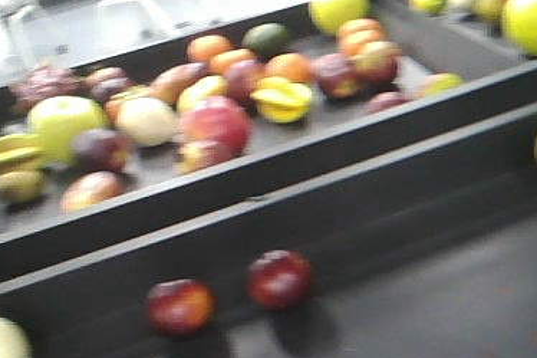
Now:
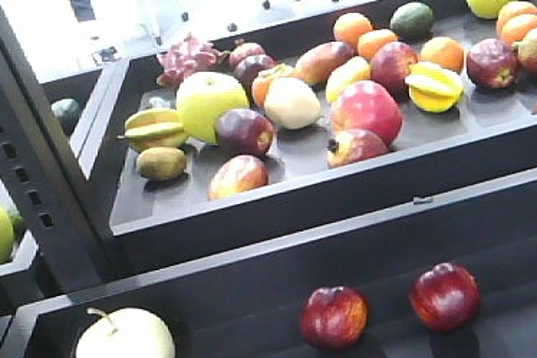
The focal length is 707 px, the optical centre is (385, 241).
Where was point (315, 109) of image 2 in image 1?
[171, 126]
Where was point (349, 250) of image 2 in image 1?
[194, 248]
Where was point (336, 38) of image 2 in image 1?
[192, 59]
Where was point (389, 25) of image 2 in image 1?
[243, 45]
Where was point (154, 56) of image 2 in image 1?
[9, 86]
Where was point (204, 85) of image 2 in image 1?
[57, 109]
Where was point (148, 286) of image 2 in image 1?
[0, 295]
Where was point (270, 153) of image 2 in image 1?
[128, 169]
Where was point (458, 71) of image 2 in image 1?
[307, 83]
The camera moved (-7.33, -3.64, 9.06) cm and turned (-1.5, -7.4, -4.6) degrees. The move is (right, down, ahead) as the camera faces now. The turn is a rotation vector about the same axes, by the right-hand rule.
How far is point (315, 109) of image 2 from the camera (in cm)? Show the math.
In image 1: (171, 126)
Lens distortion: small
With the camera's turn undone = (171, 126) rotated by (1.5, 7.4, 4.6) degrees = (277, 98)
Parallax in x = 277 − 315 = -38 px
Pixels from centre = 277 − 385 = -108 px
Depth = (focal length × move right − pixels from centre × move ahead) ÷ parallax = (707 × (-7.33) − (-108) × 9.06) ÷ (-38) = (-5182.31 − (-978.48)) ÷ (-38) = -4203.83 ÷ (-38) = 110.6 cm
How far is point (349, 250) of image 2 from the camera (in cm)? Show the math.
In image 1: (194, 248)
Lens distortion: small
With the camera's turn undone = (194, 248) rotated by (1.5, 7.4, 4.6) degrees = (290, 218)
Parallax in x = 290 − 349 = -59 px
Pixels from centre = 290 − 385 = -95 px
Depth = (focal length × move right − pixels from centre × move ahead) ÷ parallax = (707 × (-7.33) − (-95) × 9.06) ÷ (-59) = (-5182.31 − (-860.7)) ÷ (-59) = -4321.61 ÷ (-59) = 73.2 cm
